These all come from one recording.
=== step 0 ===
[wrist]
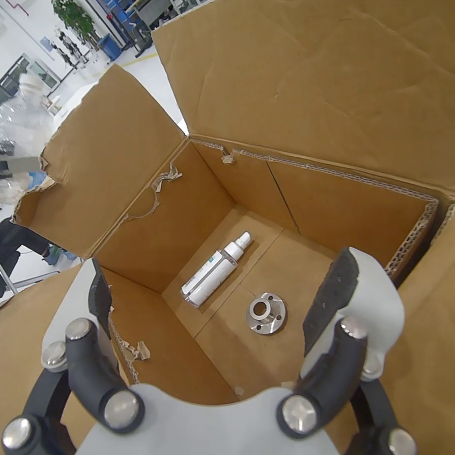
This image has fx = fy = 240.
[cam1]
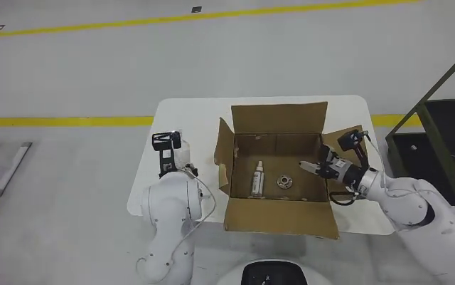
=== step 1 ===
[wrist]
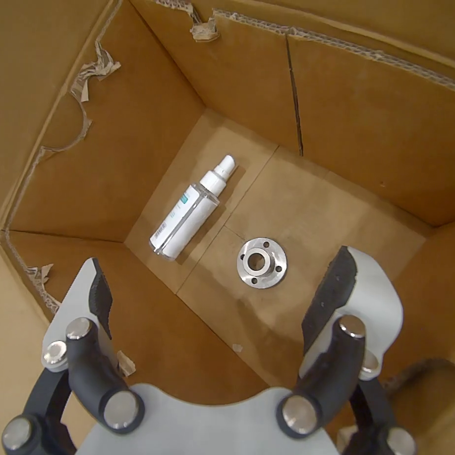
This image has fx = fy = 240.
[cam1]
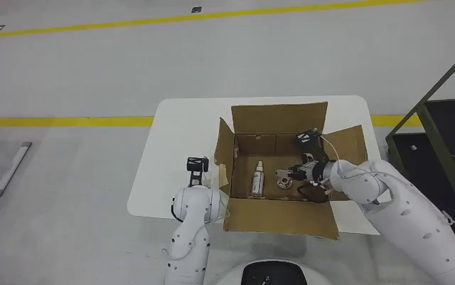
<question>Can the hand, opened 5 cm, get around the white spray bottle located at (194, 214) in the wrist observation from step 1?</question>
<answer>Yes.</answer>
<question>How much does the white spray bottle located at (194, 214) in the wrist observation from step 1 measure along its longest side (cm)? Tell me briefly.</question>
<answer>Estimated 13.8 cm.</answer>
